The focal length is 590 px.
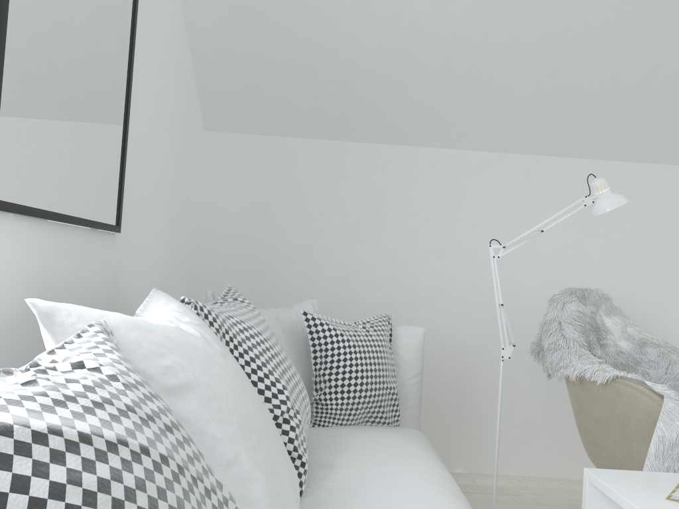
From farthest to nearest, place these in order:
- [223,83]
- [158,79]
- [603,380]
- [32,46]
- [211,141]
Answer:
1. [211,141]
2. [223,83]
3. [158,79]
4. [603,380]
5. [32,46]

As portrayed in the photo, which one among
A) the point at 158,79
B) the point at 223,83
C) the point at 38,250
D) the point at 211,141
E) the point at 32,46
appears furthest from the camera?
the point at 211,141

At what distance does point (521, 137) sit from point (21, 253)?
7.74 feet

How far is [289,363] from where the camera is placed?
1.52 m

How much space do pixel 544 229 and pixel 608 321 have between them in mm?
606

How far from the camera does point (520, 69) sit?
2564 millimetres

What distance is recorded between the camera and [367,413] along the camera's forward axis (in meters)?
2.01

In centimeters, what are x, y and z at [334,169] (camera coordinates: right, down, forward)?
(-3, -43, 297)

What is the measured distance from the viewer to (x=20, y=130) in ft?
3.88

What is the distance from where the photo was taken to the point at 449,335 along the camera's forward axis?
296cm

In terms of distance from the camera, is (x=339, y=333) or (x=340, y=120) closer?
(x=339, y=333)

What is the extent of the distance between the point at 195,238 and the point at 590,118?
1987 millimetres

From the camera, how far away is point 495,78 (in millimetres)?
2608

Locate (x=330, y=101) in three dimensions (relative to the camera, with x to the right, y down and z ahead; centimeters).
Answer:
(-4, -72, 276)

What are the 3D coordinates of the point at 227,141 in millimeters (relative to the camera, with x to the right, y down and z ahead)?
(-565, -568, 2954)

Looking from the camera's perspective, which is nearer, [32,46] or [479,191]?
[32,46]

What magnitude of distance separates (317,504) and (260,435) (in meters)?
0.37

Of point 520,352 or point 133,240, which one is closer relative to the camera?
point 133,240

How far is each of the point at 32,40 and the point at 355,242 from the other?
1933 mm

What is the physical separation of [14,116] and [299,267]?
6.16 feet

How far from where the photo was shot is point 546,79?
102 inches

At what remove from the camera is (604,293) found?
247cm

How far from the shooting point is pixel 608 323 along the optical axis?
245 cm
